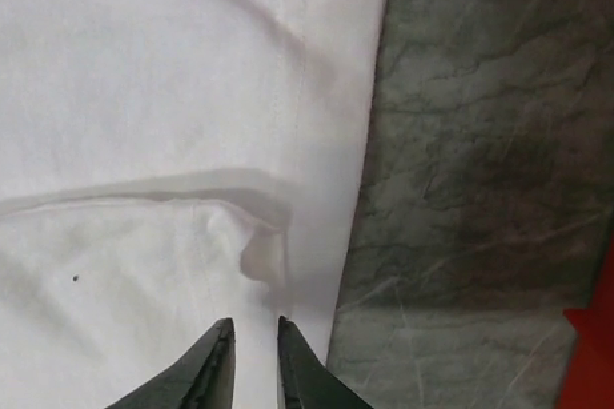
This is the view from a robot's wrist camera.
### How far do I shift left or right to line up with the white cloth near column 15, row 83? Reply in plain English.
For the white cloth near column 15, row 83: 2.5 in to the left.

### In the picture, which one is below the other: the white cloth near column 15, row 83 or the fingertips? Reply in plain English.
In the picture, the fingertips are below the white cloth near column 15, row 83.

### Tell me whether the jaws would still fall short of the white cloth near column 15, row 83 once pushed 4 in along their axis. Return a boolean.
False

